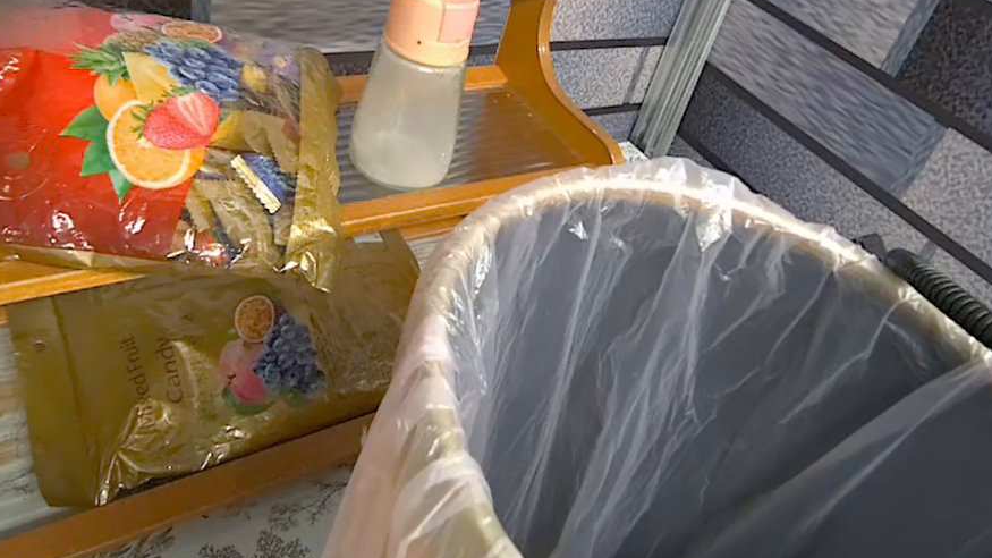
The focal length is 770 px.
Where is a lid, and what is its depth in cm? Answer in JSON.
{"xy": [438, 1], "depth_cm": 40.7}
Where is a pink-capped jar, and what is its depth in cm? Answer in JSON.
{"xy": [415, 86], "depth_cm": 43.3}
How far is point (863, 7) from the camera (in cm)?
75.4
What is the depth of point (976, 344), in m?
0.292
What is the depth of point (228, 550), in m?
0.431
